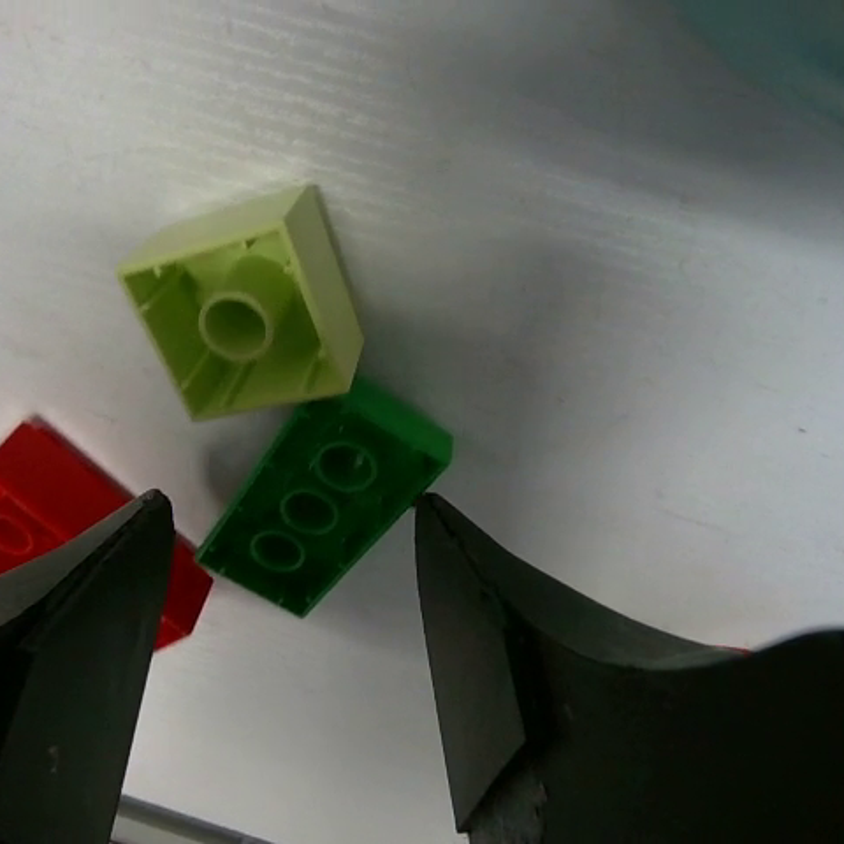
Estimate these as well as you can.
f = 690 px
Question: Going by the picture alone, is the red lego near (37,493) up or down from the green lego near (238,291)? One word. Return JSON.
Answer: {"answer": "down"}

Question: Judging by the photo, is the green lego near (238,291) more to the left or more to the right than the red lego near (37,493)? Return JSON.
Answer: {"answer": "right"}

